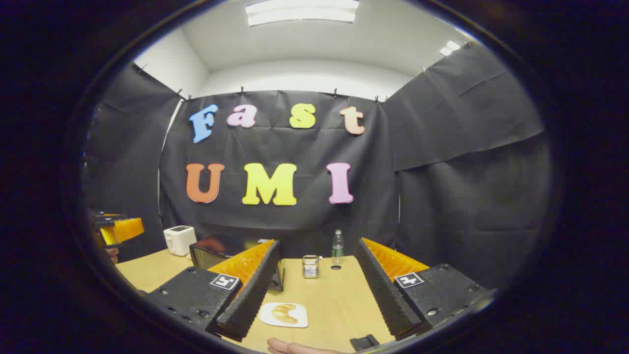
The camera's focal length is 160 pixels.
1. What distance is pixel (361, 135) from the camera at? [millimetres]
roughly 1137 millimetres
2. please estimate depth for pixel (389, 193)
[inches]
roughly 39 inches
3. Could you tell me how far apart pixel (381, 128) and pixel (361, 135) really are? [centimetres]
roughly 21 centimetres
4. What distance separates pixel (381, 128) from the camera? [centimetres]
roughly 116 centimetres
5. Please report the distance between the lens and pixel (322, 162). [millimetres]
roughly 1092 millimetres
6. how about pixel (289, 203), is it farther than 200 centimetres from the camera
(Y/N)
N
